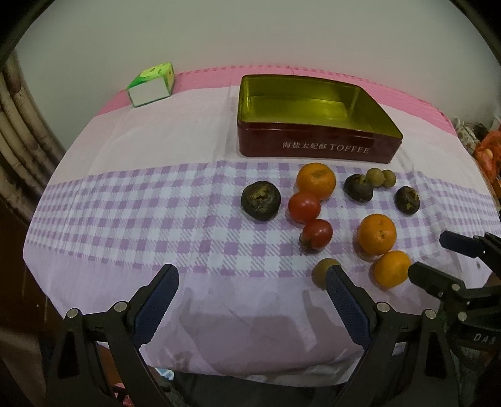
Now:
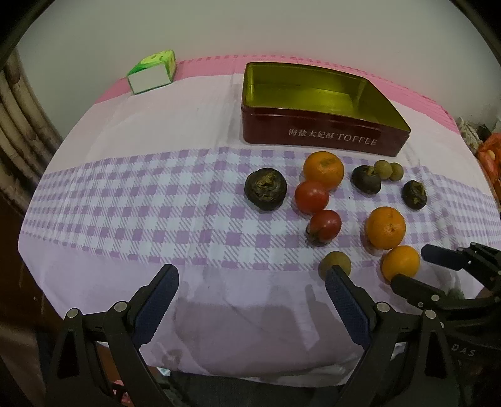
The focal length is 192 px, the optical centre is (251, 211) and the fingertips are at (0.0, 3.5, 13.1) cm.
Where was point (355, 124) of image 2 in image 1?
[347, 134]
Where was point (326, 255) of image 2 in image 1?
[319, 262]
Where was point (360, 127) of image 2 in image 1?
[353, 137]
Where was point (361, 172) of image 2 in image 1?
[353, 181]
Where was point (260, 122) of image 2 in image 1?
[255, 136]
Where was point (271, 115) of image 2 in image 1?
[266, 129]
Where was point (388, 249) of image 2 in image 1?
[379, 254]
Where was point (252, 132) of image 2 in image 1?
[247, 146]
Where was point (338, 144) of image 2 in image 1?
[331, 154]
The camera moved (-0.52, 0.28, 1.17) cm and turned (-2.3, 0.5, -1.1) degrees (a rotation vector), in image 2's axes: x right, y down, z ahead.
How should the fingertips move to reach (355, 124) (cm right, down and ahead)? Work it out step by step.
Match in image 1: (347, 134)
Lens distortion: too large to triangulate
Depth by eye ≈ 18.2 cm
Right of the camera ≈ 12.0 cm
Down from the camera ≈ -10.2 cm
Offset = (right, down, depth) - fingertips = (12.0, -10.2, 18.2) - (0.0, 3.5, 13.1) = (12.0, -13.7, 5.1) cm
Is that point where the fingertips would close? no
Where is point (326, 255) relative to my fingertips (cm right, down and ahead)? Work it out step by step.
Match in image 1: (319, 262)
Lens distortion: too large to triangulate
Depth by eye ≈ 14.4 cm
Right of the camera ≈ 6.1 cm
Down from the camera ≈ 3.5 cm
Offset = (right, down, depth) - fingertips = (6.1, 3.5, 14.4) - (0.0, 3.5, 13.1) = (6.1, 0.0, 1.3) cm
Is that point where the fingertips would close? no
